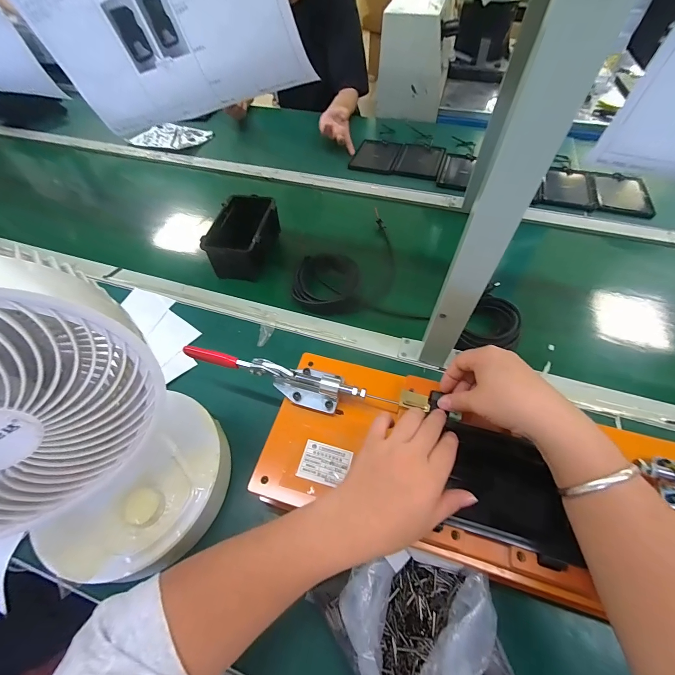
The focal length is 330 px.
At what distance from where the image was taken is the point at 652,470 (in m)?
0.31

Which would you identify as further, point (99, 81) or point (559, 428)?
point (99, 81)

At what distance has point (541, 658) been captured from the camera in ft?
1.10

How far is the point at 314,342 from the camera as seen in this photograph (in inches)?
21.34

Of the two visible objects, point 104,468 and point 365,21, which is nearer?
point 104,468

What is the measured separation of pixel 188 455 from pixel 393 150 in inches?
35.67

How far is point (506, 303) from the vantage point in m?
0.53

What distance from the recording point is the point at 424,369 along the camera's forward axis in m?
0.50

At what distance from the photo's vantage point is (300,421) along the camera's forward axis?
385 mm

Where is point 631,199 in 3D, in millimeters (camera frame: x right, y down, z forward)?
(696, -328, 773)

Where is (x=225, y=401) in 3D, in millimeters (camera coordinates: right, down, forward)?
(-166, 95, 482)

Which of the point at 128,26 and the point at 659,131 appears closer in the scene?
the point at 659,131

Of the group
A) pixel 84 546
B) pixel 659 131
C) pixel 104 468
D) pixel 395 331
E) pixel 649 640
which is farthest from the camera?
pixel 395 331

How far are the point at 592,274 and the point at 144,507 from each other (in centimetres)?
154.0

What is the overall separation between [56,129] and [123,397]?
141.2cm

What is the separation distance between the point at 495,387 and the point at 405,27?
3.637ft

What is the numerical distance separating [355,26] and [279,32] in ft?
3.42

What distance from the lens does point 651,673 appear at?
21.9 centimetres

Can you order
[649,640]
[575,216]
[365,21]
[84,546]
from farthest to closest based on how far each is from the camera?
[365,21], [575,216], [84,546], [649,640]

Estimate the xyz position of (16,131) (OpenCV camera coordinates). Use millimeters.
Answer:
(-1054, -675, 1071)

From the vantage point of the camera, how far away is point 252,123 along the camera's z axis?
3.600 ft

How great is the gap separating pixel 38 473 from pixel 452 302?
1.411 ft

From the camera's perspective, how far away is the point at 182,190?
6.434ft
